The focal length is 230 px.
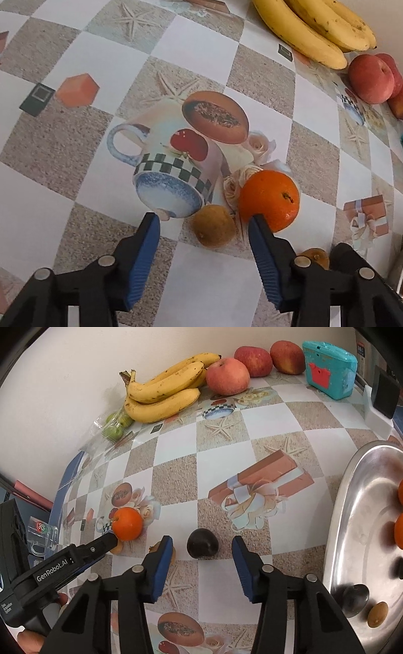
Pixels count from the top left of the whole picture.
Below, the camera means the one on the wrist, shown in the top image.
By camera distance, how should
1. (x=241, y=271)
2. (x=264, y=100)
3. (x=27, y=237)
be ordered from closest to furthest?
(x=27, y=237)
(x=241, y=271)
(x=264, y=100)

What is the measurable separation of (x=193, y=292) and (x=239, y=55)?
0.195m

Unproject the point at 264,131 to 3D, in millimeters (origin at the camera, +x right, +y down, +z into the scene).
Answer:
(50, -26, 174)

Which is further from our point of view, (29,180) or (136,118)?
(136,118)

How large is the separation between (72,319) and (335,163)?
0.245m

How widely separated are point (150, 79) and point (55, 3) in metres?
0.141

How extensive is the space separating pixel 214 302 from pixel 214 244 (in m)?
0.042

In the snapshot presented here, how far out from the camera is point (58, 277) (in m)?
0.066

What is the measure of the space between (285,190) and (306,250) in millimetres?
58

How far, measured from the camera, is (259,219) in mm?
108

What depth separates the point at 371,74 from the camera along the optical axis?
0.217 meters

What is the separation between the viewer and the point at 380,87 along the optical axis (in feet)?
0.712

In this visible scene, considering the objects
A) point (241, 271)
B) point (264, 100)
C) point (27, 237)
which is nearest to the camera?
point (27, 237)

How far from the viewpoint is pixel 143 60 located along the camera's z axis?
15.8 cm

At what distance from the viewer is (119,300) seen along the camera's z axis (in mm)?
61

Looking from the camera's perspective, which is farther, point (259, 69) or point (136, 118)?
point (259, 69)

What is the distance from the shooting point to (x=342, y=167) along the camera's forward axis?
7.65 inches

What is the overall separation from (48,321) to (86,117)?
12.2 centimetres

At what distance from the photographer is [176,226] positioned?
0.132 metres

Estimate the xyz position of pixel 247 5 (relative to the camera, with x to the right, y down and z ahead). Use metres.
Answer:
(0.060, -0.204, 0.237)

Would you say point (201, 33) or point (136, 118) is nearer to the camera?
point (136, 118)

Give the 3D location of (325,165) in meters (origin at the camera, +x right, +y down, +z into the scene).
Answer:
(0.115, 0.002, 0.186)

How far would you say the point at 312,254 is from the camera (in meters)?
0.137
